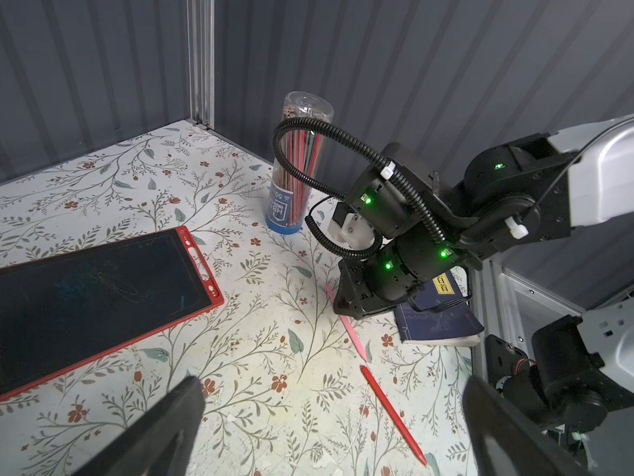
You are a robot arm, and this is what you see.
Of the surface at column 596, row 129 and the surface at column 260, row 455, which is a longer way from the camera?
The surface at column 260, row 455.

What distance separates the surface at column 477, row 385 from the surface at column 443, row 131? Measure in mm. A rough figure will do.
Approximately 499 millimeters.

Estimate the camera's range to the surface at column 365, row 376. Measure in mm. A rough figure will do.
Approximately 336 millimeters.

Which one is more in the foreground, the surface at column 592, row 354 or the surface at column 443, row 131?
The surface at column 592, row 354.

Could you estimate how far the surface at column 624, row 378 is from the camera? Measure in mm. A rough figure will do.
Approximately 239 millimeters.

Say the depth of the surface at column 477, row 385. Measure in mm. A rough figure will do.
Approximately 85 millimeters.

